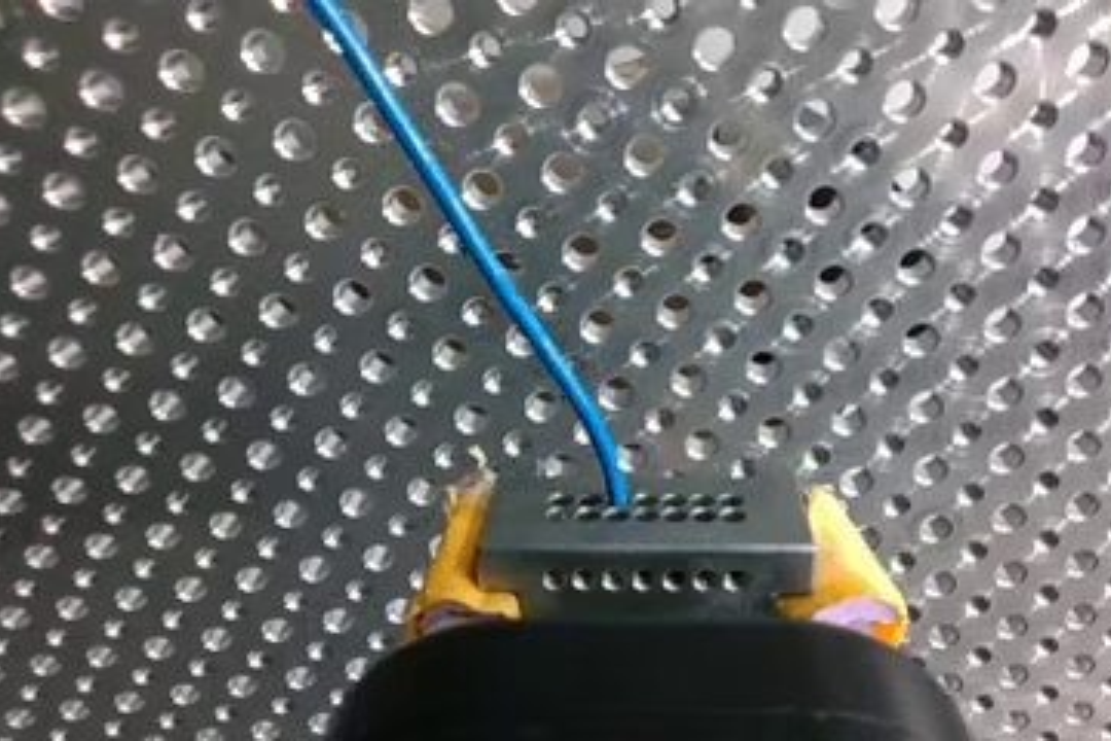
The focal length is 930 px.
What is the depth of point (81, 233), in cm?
23.3
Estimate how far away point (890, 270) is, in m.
0.231
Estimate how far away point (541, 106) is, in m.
0.215
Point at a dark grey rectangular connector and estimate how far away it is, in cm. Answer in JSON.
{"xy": [695, 554], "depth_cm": 11.2}
